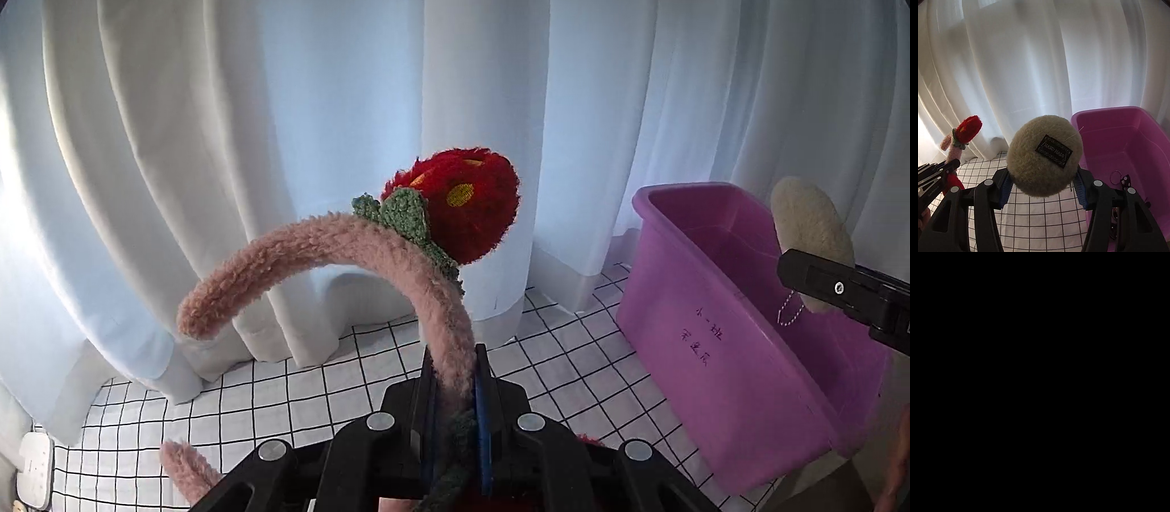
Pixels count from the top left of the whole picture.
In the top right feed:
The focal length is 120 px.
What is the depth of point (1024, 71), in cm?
29.2
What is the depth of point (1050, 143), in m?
0.088
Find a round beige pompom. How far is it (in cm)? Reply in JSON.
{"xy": [1042, 154], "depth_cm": 8.6}
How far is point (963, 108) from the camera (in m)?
0.342
